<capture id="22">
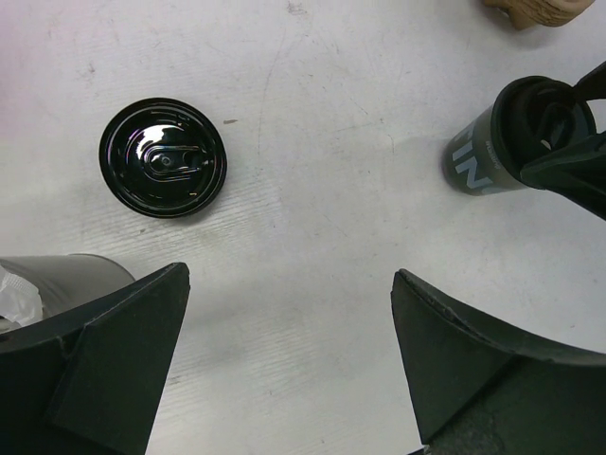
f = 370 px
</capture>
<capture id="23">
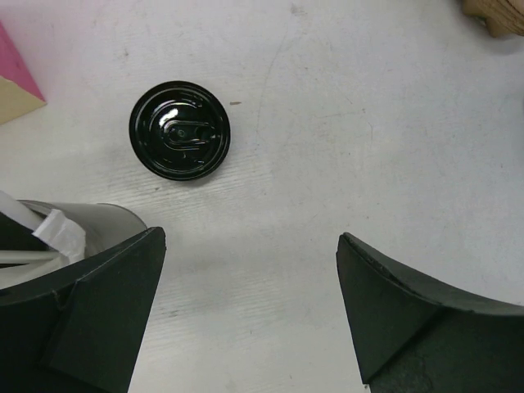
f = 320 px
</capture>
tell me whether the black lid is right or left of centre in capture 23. left
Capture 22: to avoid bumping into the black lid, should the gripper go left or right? right
